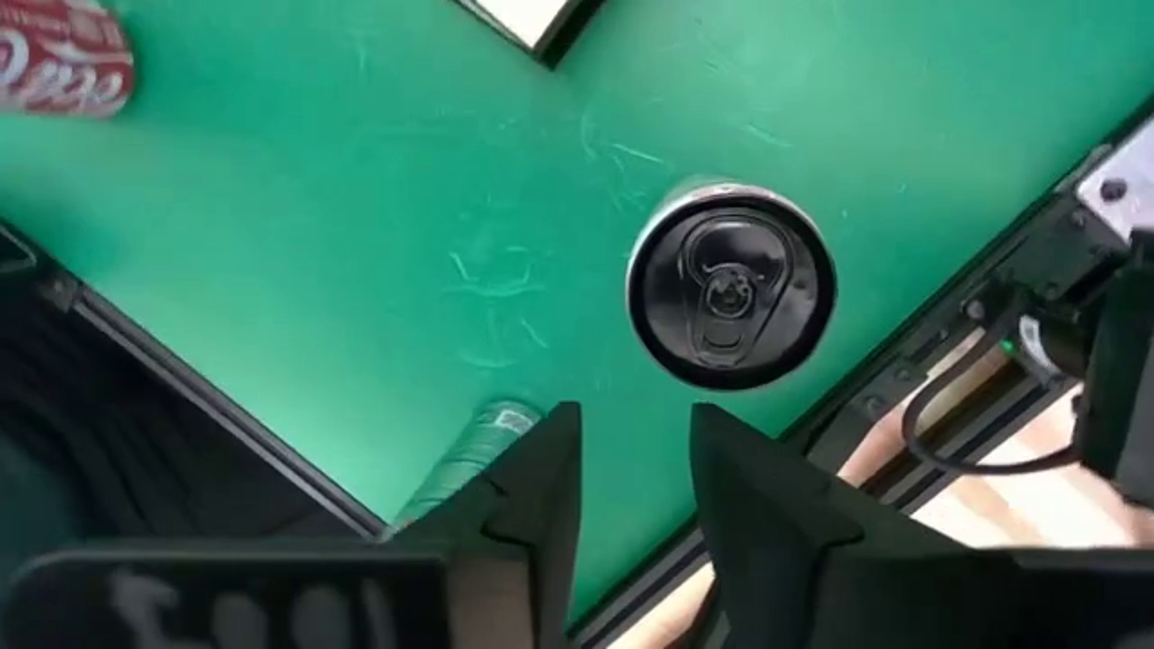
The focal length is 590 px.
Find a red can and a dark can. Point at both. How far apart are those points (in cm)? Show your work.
Red can: at (65, 54), depth ≈ 28.2 cm
Dark can: at (731, 278), depth ≈ 15.8 cm
Gap in the image plane ≈ 31.6 cm
Depth gap = 28.2 − 15.8 = 12.4 cm
Total distance = √(gap in the image plane² + depth gap²) = √(31.6² + 12.4²) = 33.9 cm
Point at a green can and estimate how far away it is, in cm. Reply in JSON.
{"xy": [502, 420], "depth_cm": 32.3}
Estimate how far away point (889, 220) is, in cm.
29.8
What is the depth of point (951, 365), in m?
0.297
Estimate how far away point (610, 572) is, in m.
0.376
